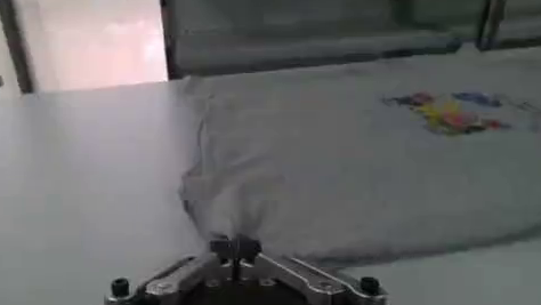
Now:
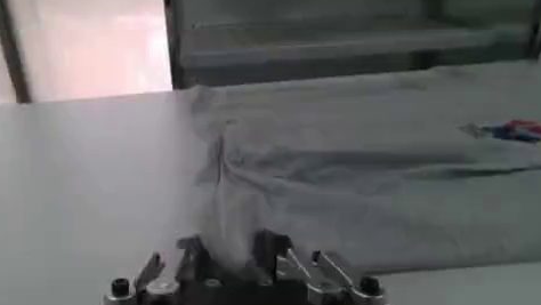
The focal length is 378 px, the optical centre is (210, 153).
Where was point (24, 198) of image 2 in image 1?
[69, 146]
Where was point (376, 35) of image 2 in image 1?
[347, 37]
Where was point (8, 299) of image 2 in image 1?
[73, 192]
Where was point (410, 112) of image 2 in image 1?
[348, 91]
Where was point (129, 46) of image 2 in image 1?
[127, 49]
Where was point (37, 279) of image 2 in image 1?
[88, 183]
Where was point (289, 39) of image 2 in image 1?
[271, 41]
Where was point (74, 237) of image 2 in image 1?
[108, 164]
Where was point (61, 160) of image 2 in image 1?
[90, 125]
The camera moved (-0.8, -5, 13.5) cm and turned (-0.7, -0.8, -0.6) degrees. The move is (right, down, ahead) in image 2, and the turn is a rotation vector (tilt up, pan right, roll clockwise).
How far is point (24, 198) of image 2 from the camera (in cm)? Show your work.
Same point in image 1: (69, 146)
Lens distortion: small
Corrected for the turn = (69, 146) rotated by (0.7, 0.8, 0.6) degrees = (75, 140)
Disparity in y = 140 − 198 = -58 px
Pixels from centre = 140 − 153 = -13 px
Depth = (focal length × move down − pixels from centre × move ahead) ÷ disparity = (378 × (-5) − (-13) × 13.5) ÷ (-58) = (-1890 − (-175.5)) ÷ (-58) = -1714.5 ÷ (-58) = 29.6 cm
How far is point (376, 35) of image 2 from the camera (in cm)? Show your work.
Same point in image 1: (347, 37)
Lens distortion: small
Corrected for the turn = (347, 37) rotated by (0.7, 0.8, 0.6) degrees = (355, 33)
Disparity in x = 355 − 376 = -21 px
Pixels from centre = 355 − 210 = 145 px
Depth = (focal length × move right − pixels from centre × move ahead) ÷ disparity = (378 × (-0.8) − 145 × 13.5) ÷ (-21) = (-302.4 − 1957.5) ÷ (-21) = -2259.9 ÷ (-21) = 107.6 cm
